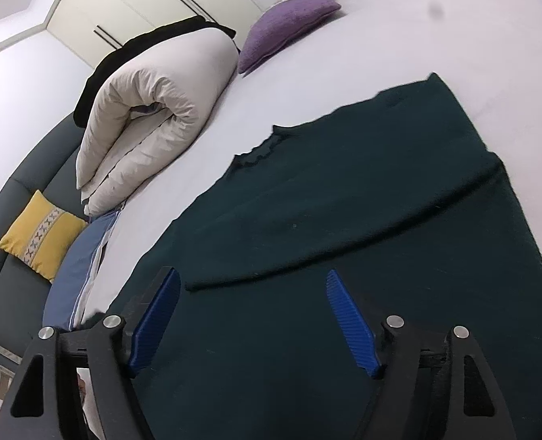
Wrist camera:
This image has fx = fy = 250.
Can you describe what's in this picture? A dark green garment is spread on a pale surface with black and blue gripper parts in front of it, and a folded pale quilt and purple and yellow cushions lie behind.
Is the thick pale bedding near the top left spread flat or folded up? It is folded up into a thick bundle.
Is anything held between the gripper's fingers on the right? No, nothing appears to be held between the gripper's fingers there.
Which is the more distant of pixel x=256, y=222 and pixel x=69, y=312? Pixel x=69, y=312.
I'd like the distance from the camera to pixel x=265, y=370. 19.6 cm.
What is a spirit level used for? It is used to check whether a surface is perfectly horizontal or vertical.
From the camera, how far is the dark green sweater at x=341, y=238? 22.1 cm.
